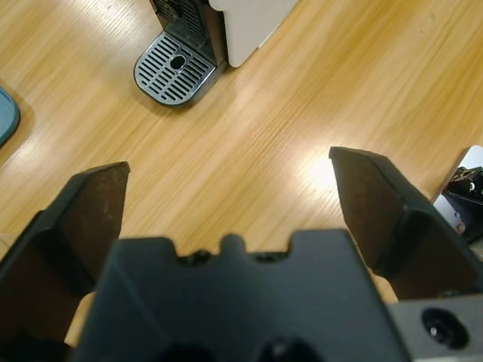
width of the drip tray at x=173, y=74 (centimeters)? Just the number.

8.5

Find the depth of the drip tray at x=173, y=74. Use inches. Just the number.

12.0

